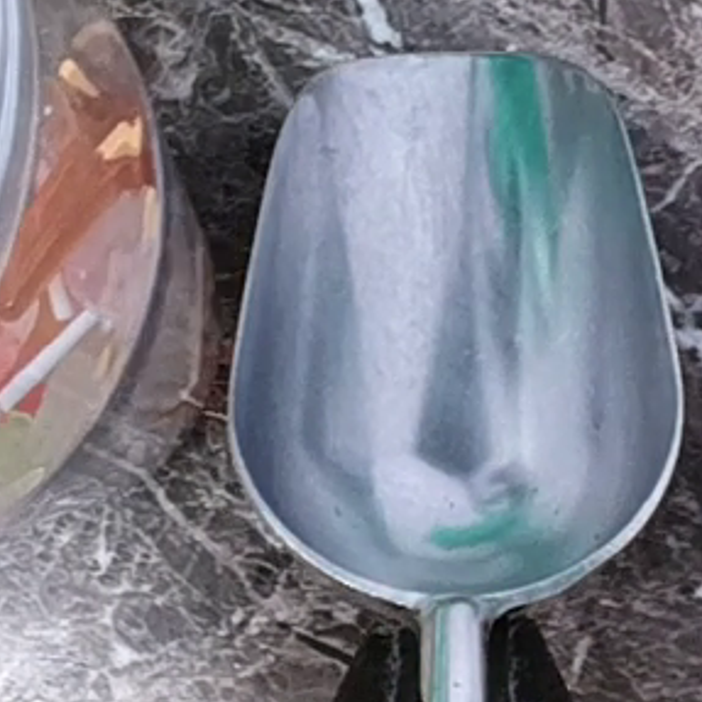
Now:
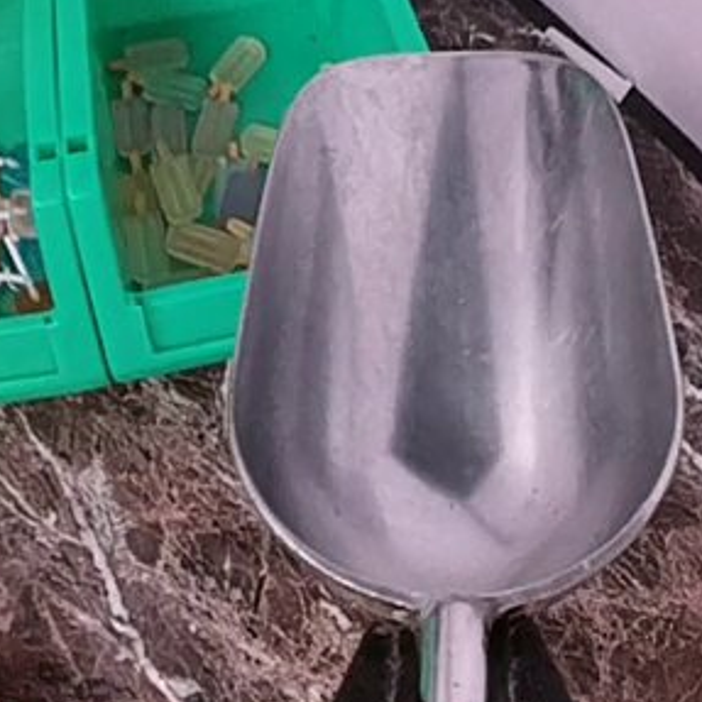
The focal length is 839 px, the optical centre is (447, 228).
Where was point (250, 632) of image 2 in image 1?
[601, 51]
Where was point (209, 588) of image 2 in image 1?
out of view
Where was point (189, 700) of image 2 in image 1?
hidden
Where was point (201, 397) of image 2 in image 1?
out of view
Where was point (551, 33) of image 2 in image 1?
out of view
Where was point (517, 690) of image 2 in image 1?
on the gripper
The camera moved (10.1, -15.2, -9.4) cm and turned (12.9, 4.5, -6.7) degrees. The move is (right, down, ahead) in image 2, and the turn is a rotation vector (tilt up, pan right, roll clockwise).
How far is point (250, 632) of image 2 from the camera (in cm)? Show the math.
In image 1: (601, 51)
Lens distortion: too large to triangulate
Estimated depth ~ 29.8 cm
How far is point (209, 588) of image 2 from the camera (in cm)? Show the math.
In image 1: out of view, so can't triangulate
Estimated depth ~ 30.1 cm
